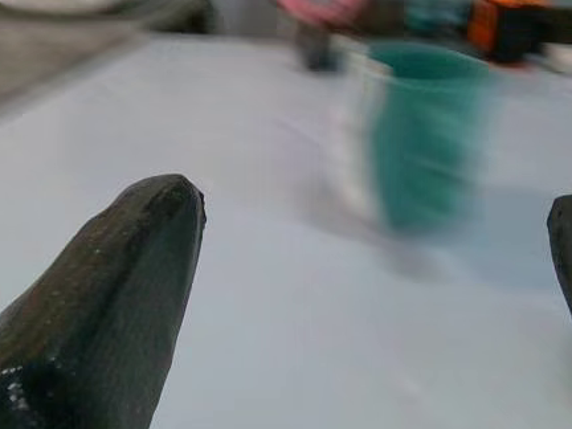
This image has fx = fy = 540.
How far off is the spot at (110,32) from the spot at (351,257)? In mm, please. The real-world distance between the spot at (351,257) and the spot at (110,32) is approximately 618 millimetres.
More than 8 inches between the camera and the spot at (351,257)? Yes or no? Yes
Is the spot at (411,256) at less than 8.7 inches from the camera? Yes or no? No
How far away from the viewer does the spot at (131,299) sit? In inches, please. The estimated depth of the spot at (131,299) from the camera is 2.8 inches.
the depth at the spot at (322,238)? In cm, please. The distance between the lens and the spot at (322,238) is 29.3 centimetres.
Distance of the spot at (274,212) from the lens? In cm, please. In camera coordinates, the spot at (274,212) has a depth of 31.7 centimetres.
